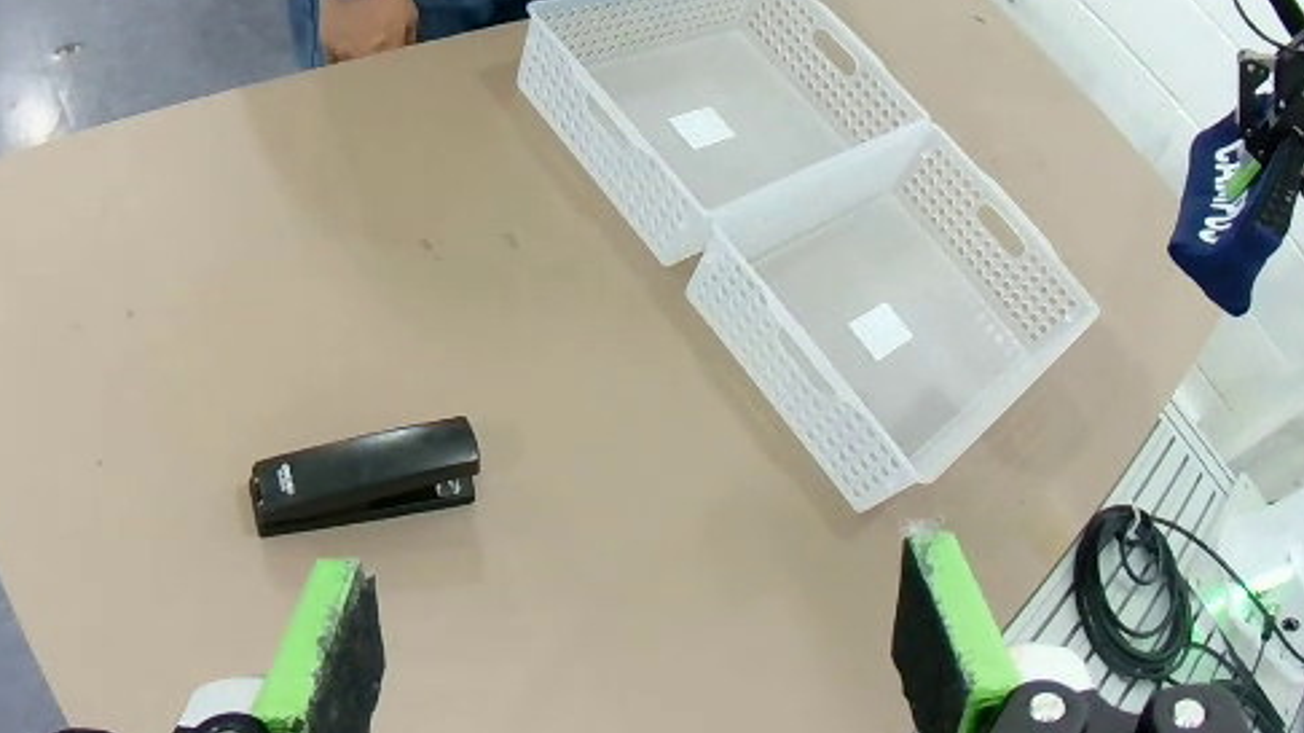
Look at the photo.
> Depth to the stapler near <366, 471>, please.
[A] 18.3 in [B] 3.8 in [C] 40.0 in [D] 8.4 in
A
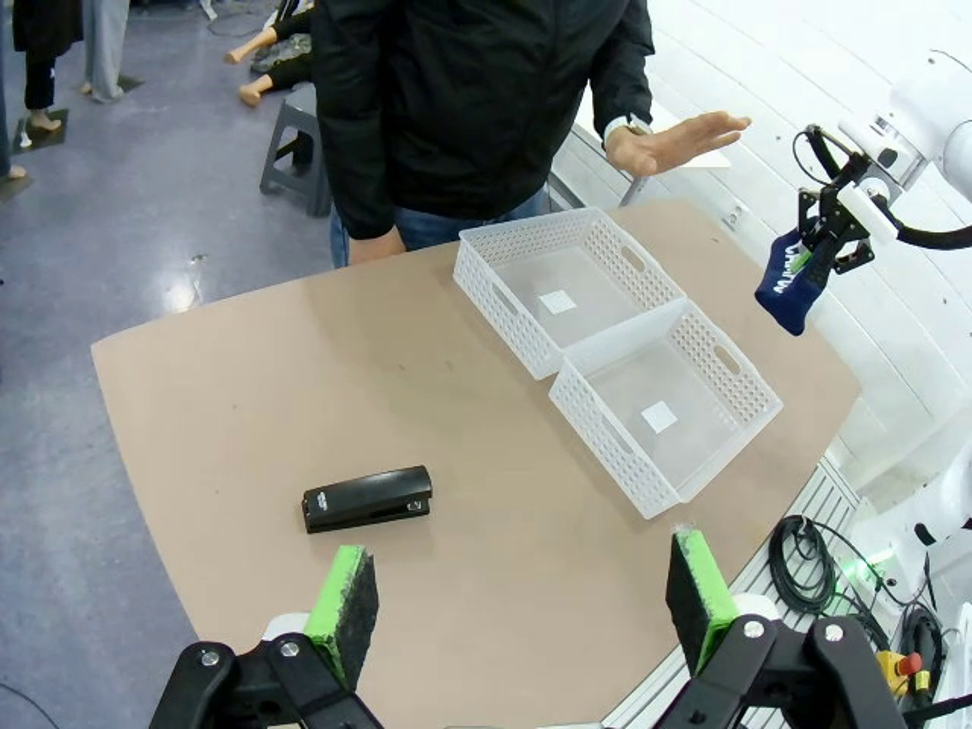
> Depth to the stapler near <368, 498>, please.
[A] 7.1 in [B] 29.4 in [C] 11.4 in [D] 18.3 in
D
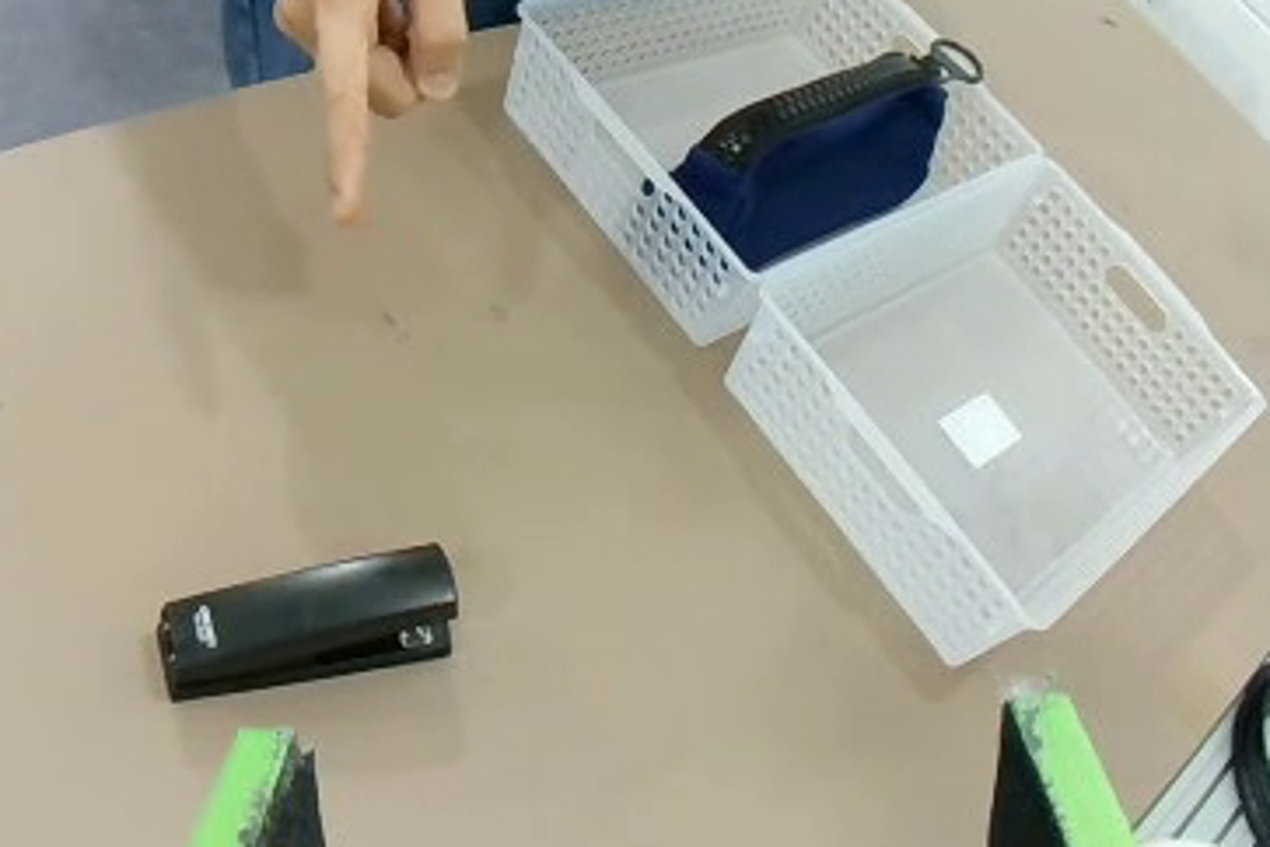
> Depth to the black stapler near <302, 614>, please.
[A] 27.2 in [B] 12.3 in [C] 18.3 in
C
